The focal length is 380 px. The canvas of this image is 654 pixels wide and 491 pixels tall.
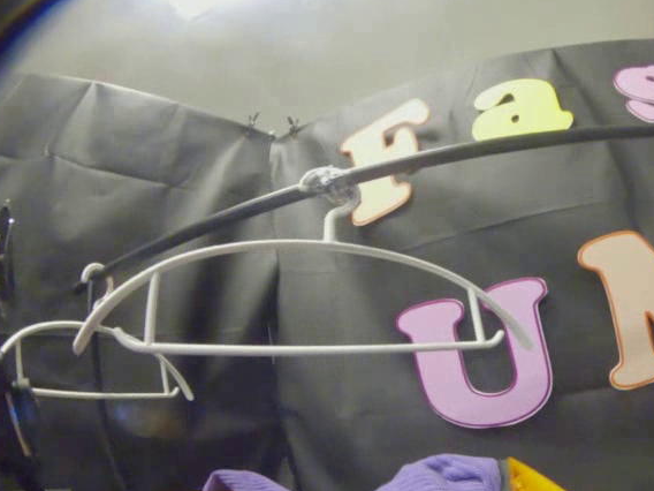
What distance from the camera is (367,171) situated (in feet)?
1.146

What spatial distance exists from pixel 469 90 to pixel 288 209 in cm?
59.6

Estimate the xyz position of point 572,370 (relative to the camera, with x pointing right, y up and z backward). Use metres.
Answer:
(0.401, -0.236, -0.479)

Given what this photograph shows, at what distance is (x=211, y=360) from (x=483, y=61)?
1.123 metres

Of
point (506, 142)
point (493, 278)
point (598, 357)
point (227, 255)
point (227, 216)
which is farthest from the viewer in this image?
point (227, 255)

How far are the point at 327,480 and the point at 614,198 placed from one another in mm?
891

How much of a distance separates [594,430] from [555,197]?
0.505 m

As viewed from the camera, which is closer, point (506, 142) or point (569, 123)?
point (506, 142)

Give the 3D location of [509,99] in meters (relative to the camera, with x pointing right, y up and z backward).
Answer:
(0.404, 0.436, -0.784)

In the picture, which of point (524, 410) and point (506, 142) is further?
point (524, 410)

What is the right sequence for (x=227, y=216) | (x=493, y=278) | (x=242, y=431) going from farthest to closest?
(x=242, y=431)
(x=493, y=278)
(x=227, y=216)

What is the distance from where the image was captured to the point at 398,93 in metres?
1.014

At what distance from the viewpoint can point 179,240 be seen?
437mm

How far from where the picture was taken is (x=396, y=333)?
0.719 meters

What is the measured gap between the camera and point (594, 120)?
622 millimetres

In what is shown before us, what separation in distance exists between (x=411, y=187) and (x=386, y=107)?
364 millimetres

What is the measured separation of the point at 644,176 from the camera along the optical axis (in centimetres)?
50.2

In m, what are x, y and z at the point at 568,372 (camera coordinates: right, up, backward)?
(0.395, -0.242, -0.483)

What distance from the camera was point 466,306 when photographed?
0.649 meters

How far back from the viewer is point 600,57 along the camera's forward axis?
2.299 ft

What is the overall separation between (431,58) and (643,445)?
1367mm

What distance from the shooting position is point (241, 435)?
0.705m

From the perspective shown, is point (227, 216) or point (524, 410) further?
point (524, 410)
